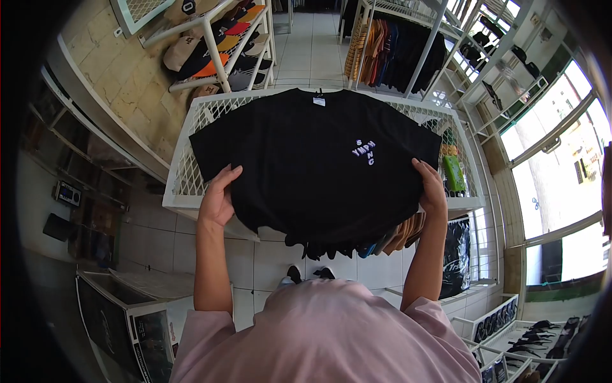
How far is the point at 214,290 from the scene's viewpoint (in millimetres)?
315

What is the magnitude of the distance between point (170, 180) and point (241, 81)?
72.7 centimetres

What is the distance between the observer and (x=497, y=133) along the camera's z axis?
5.145 ft

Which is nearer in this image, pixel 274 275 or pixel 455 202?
pixel 455 202

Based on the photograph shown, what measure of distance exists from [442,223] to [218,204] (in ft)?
1.509

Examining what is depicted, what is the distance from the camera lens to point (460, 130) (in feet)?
1.817

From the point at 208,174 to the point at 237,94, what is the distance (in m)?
0.296

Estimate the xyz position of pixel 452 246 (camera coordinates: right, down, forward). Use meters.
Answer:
(0.706, 0.294, 0.820)

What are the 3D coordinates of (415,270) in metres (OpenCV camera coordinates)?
(0.220, 0.181, 0.377)

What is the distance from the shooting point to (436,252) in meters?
0.356

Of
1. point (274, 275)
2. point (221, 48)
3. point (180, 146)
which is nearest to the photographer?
point (180, 146)

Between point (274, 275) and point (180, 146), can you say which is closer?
point (180, 146)

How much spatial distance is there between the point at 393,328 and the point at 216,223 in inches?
14.35

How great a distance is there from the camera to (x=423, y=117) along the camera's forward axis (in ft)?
1.820

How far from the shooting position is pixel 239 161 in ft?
1.492

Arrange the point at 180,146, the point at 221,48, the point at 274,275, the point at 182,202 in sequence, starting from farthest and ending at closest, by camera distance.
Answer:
the point at 274,275 > the point at 221,48 > the point at 180,146 > the point at 182,202

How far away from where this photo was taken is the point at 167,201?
421mm

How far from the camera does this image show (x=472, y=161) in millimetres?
518

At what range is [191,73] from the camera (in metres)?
0.539

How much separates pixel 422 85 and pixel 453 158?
1.674 meters

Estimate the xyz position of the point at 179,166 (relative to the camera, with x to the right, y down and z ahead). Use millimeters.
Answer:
(-395, -68, 462)

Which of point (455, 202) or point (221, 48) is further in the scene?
point (221, 48)

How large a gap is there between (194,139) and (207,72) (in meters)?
0.320
